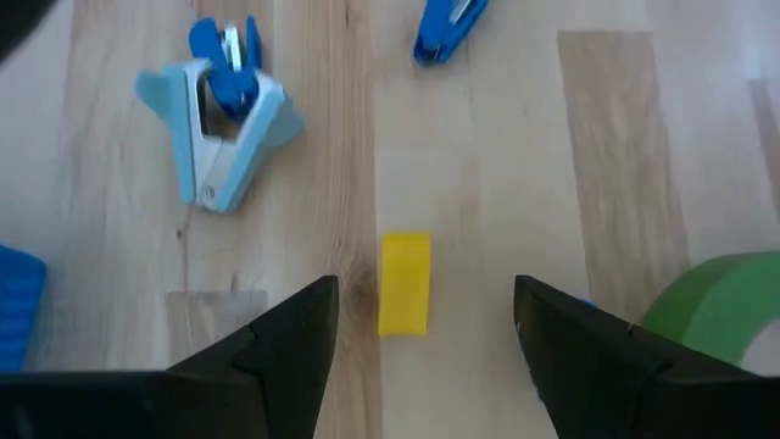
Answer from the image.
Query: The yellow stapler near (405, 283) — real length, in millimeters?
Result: 37 millimeters
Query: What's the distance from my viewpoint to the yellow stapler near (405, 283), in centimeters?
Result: 13.9 centimeters
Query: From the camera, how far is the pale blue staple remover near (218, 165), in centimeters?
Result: 14.8 centimeters
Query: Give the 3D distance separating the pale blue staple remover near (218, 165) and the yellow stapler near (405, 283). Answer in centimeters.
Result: 8.2 centimeters
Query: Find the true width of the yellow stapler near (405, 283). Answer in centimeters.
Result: 1.8 centimeters
